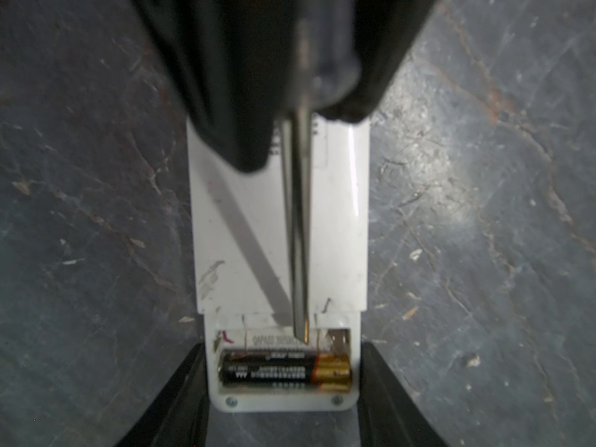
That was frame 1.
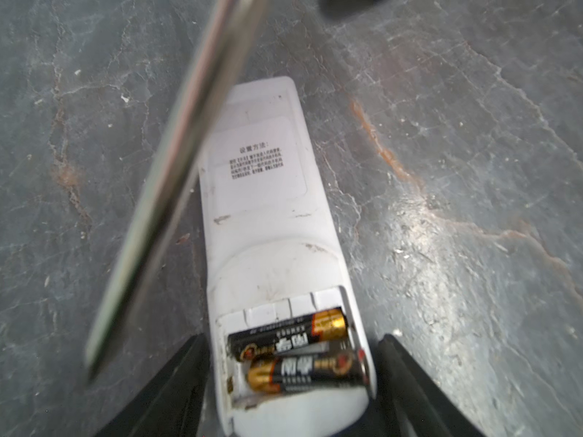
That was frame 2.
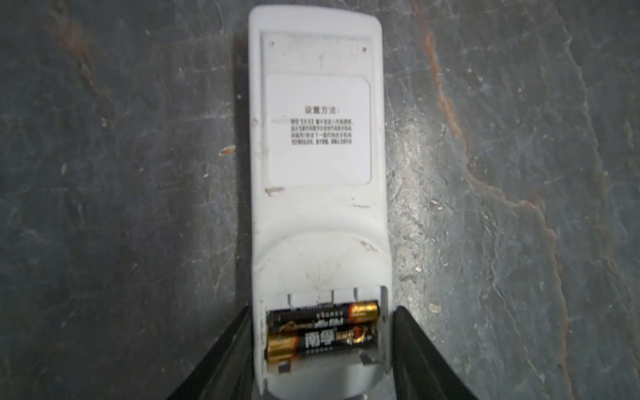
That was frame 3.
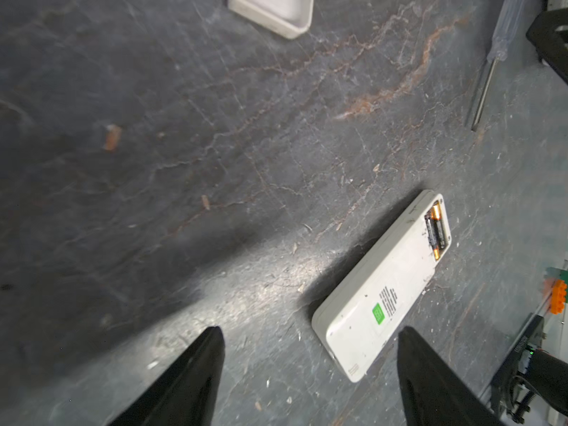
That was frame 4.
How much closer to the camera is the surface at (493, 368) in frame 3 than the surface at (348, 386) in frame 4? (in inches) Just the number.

2.6

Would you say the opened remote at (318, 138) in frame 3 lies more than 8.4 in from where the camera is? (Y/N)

N

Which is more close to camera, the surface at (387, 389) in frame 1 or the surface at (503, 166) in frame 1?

surface at (387, 389) in frame 1

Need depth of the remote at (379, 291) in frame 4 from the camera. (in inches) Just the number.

5.9

